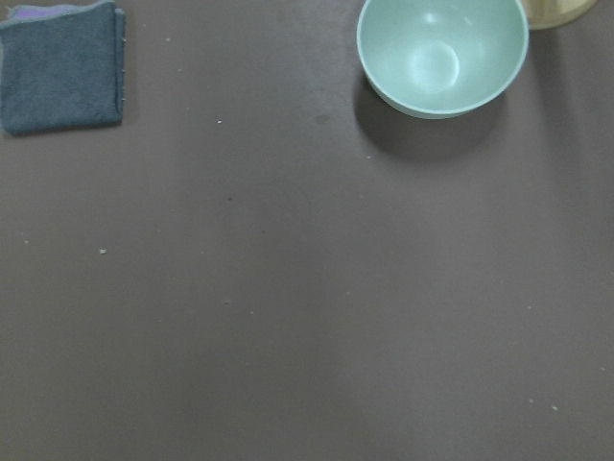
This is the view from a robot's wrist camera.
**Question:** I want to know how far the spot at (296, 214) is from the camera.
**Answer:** Roughly 40.3 cm from the viewpoint.

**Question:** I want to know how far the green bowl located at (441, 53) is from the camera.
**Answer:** Roughly 40.1 cm from the viewpoint.

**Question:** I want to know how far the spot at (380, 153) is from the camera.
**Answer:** Roughly 40.3 cm from the viewpoint.

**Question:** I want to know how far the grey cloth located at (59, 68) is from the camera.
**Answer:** Roughly 43.2 cm from the viewpoint.

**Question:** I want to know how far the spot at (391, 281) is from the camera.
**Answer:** Roughly 38.7 cm from the viewpoint.

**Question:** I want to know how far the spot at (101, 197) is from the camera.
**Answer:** Roughly 42.1 cm from the viewpoint.

